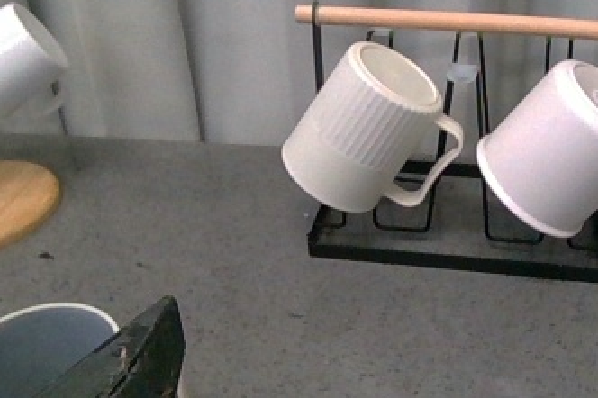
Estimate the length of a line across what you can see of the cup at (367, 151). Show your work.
Actual size ≈ 11.6 cm
Edge pixels: (330, 206), (423, 72)
Size in pixels = sqrt((423 - 330)^2 + (206 - 72)^2) = 163 px
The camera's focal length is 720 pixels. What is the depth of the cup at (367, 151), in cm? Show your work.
Distance = focal length * actual size / size in pixels = 720 * 11.6 / 163 = 51.2 cm
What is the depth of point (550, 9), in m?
0.64
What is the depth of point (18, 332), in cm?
36.7
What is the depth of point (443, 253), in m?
0.56
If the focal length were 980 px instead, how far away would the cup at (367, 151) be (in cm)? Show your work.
Distance = focal length * actual size / size in pixels = 980 * 11.6 / 163 = 69.7 cm
